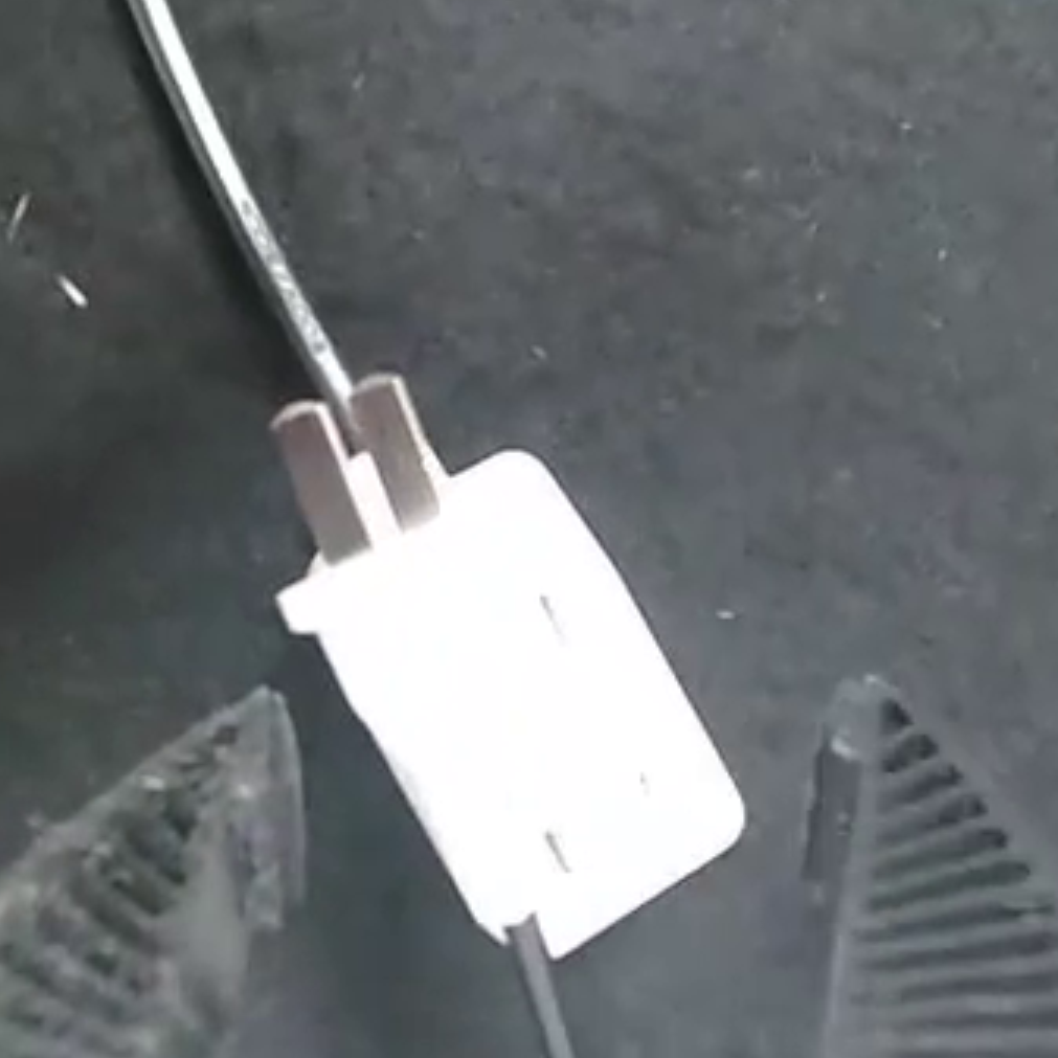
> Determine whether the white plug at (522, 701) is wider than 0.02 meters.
yes
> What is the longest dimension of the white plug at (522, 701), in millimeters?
57 millimeters
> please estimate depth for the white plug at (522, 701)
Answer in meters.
0.148 meters
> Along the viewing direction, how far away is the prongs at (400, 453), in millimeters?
145 millimeters
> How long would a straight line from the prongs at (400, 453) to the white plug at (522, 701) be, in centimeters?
2.9 centimeters
